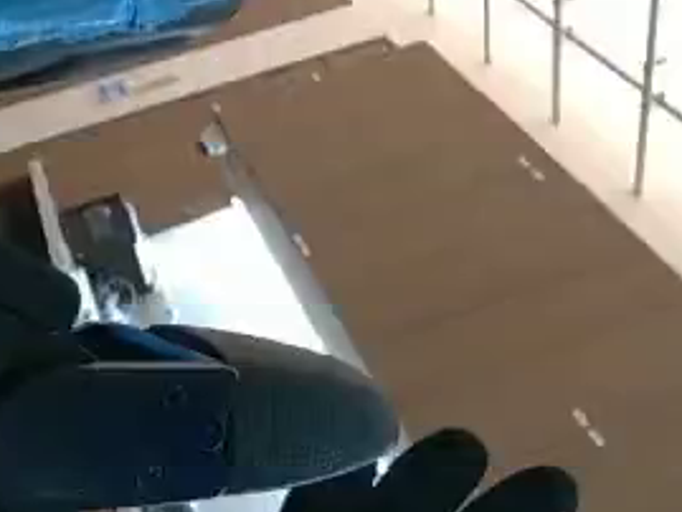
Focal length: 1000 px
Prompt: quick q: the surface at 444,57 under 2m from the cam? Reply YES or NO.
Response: NO

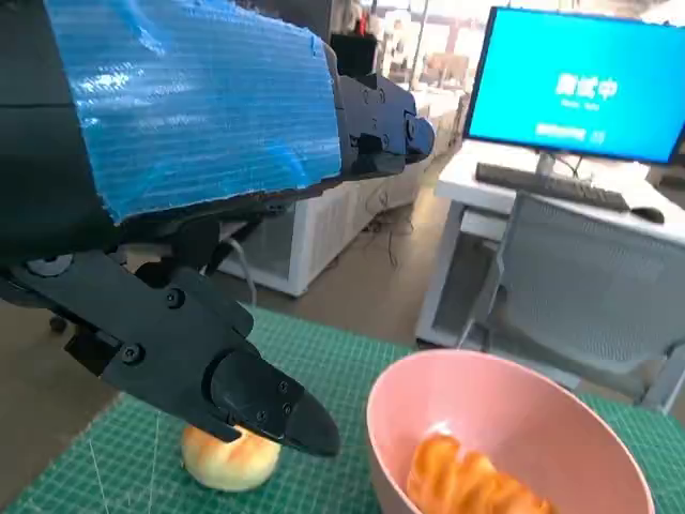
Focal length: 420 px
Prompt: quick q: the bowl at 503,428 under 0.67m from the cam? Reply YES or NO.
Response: YES

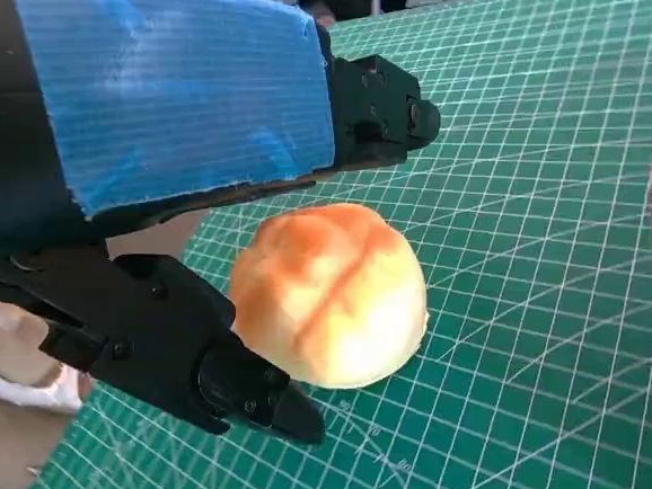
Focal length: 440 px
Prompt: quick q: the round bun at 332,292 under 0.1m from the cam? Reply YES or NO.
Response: NO

